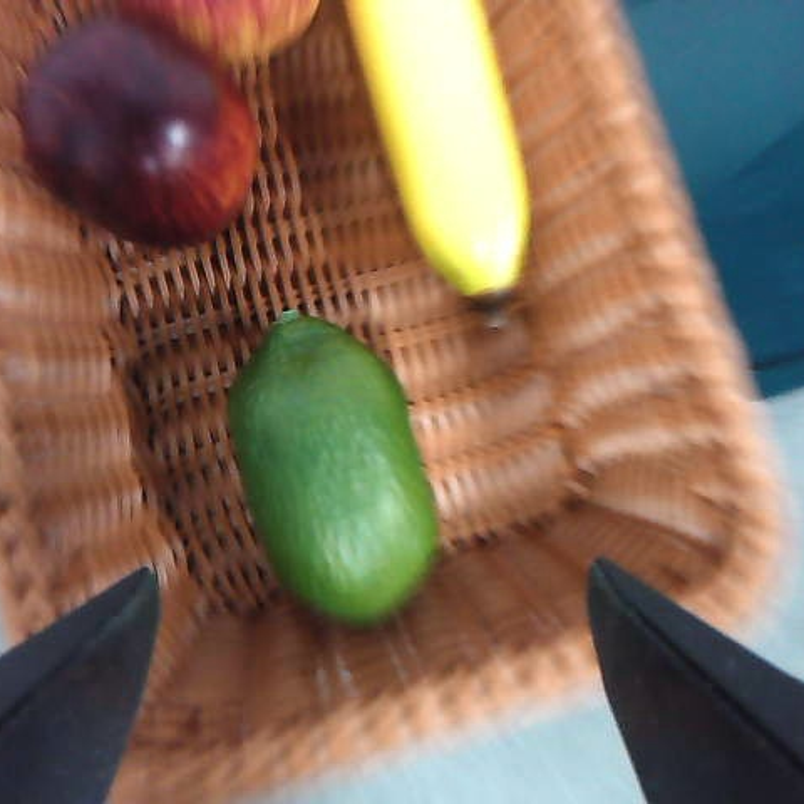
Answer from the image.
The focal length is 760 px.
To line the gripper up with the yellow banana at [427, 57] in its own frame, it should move 1.4cm right and 8.7cm up.
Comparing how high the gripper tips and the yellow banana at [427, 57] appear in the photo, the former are lower.
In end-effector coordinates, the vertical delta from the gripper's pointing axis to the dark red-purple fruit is 6.6cm up.
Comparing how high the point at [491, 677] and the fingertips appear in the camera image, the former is lower.
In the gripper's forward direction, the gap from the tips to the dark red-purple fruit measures 10.1cm.
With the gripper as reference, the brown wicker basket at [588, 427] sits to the right.
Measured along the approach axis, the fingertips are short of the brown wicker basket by 11.9cm.
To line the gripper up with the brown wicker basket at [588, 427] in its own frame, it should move 6.7cm right and 2.1cm down.
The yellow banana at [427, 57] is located 16.4cm from the end effector's fingertips.
